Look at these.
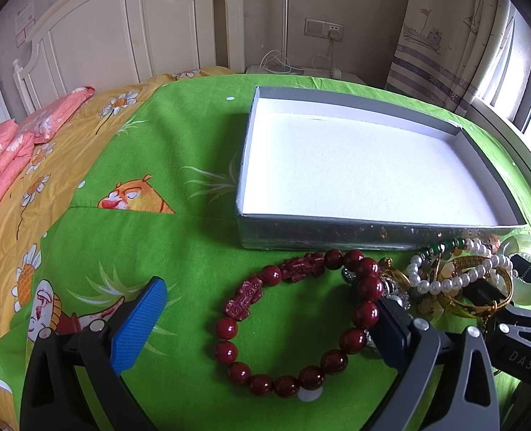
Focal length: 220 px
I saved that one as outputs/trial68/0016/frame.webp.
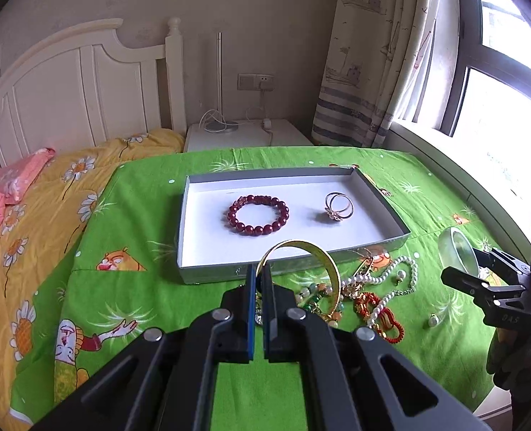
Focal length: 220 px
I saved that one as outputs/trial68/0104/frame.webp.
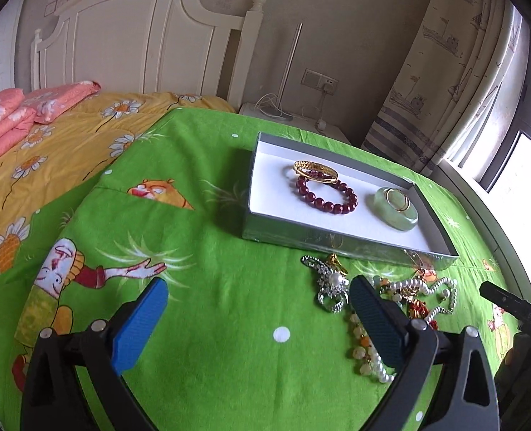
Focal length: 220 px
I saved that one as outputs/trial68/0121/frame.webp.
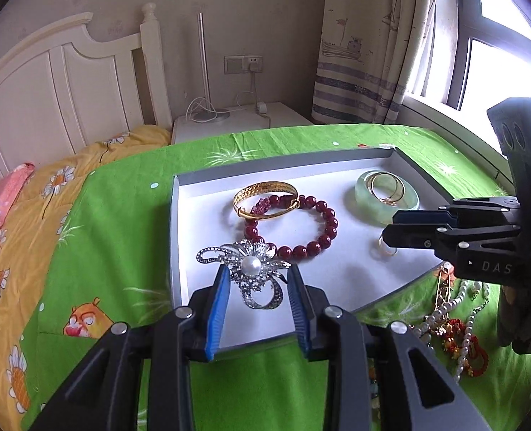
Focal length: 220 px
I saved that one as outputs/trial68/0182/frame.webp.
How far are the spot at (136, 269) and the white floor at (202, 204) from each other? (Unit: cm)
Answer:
9.1 centimetres.
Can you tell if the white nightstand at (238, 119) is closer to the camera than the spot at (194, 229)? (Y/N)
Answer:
N.
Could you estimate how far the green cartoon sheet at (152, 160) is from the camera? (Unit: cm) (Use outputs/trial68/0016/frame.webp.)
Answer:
17.4 centimetres.
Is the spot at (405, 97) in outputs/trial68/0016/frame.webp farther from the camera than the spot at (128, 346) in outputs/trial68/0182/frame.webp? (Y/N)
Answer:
Y.
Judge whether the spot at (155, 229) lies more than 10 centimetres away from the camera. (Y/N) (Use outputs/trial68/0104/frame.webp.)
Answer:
Y.
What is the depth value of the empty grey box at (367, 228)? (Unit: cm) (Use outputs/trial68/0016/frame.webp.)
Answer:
10.4 centimetres.
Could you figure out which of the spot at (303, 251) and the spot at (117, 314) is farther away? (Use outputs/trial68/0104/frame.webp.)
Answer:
The spot at (303, 251).
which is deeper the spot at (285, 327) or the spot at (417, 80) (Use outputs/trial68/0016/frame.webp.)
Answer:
The spot at (417, 80).
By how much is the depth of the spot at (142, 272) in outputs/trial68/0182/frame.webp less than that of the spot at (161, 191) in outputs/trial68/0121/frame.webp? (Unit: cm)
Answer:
4.9 centimetres.
